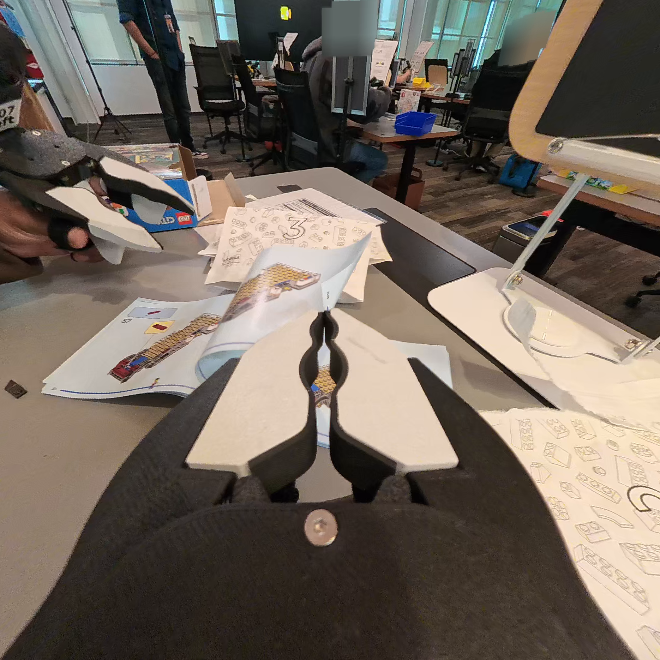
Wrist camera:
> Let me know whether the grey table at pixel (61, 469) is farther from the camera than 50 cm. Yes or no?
No.
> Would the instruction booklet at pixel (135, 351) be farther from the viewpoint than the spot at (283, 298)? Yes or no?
Yes.
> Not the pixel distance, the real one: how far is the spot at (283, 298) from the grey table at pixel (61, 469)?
20.5 cm.
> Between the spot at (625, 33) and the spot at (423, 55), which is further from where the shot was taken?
The spot at (423, 55).
